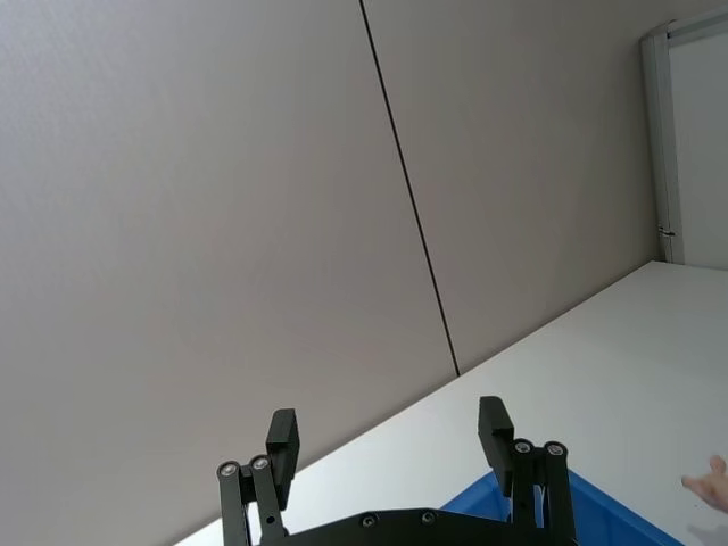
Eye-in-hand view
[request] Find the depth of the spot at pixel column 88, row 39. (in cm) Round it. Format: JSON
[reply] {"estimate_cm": 38}
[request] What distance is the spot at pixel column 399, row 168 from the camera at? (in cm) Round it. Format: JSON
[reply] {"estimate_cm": 53}
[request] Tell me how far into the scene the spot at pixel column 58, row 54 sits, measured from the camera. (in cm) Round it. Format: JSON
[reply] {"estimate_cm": 37}
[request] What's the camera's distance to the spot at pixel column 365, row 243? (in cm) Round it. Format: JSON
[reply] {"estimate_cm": 52}
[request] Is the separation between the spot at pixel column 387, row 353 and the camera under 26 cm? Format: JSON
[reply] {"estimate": false}
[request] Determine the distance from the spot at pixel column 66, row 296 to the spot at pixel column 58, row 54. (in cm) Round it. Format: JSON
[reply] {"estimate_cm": 21}
